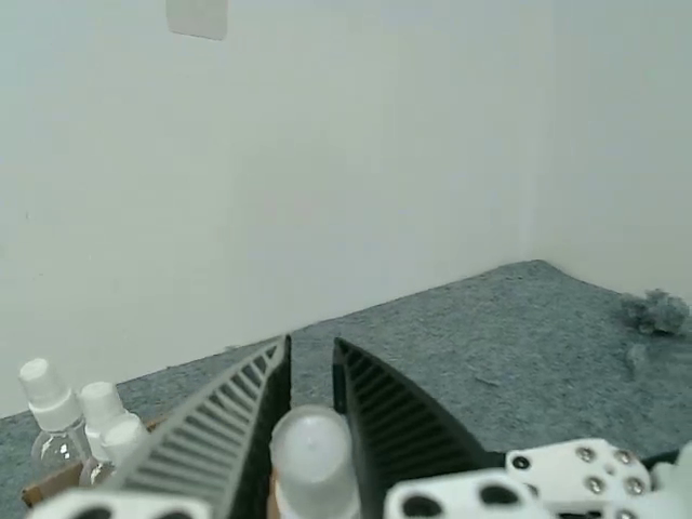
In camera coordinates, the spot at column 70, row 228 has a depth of 48 cm.
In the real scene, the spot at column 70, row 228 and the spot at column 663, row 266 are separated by 76 cm, point to point.
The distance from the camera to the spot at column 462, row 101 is 67 cm.
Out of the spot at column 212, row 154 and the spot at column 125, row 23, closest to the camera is the spot at column 125, row 23.
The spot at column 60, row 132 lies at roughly 44 cm from the camera.
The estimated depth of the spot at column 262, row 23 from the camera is 49 cm.
